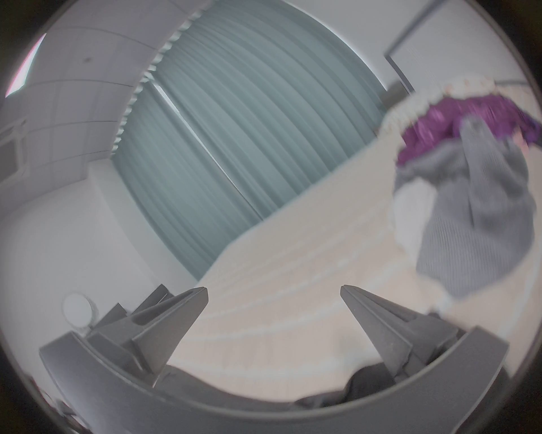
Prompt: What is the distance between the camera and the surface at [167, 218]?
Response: 70.3 in.

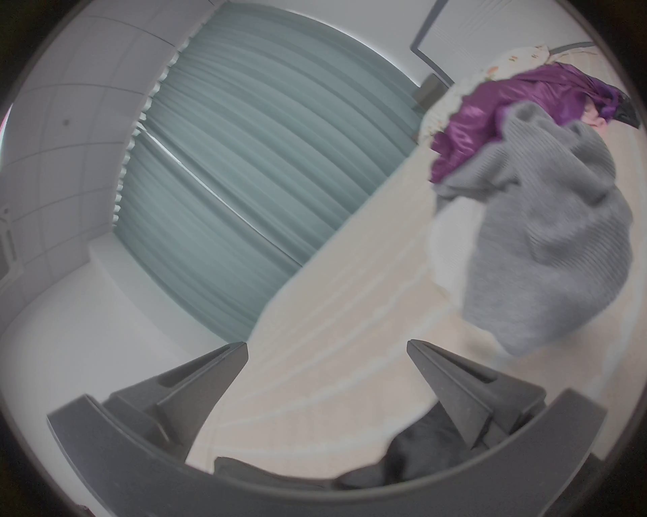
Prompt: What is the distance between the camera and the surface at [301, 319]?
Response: 19.0 in.

